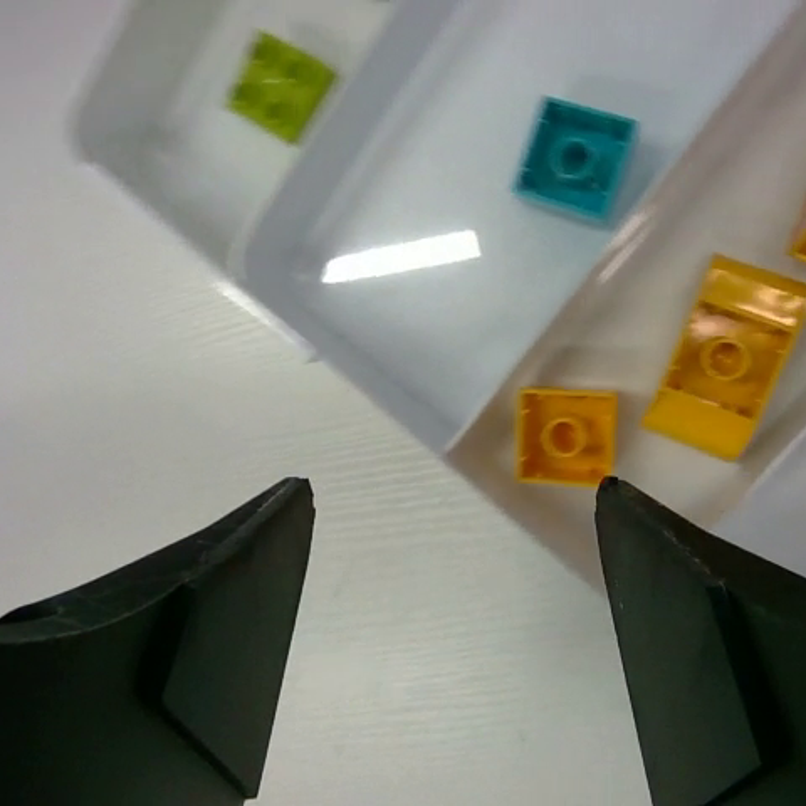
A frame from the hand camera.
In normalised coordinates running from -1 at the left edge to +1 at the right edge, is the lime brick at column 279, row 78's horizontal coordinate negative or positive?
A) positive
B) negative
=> B
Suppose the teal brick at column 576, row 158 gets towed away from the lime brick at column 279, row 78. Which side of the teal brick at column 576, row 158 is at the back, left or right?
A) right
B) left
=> B
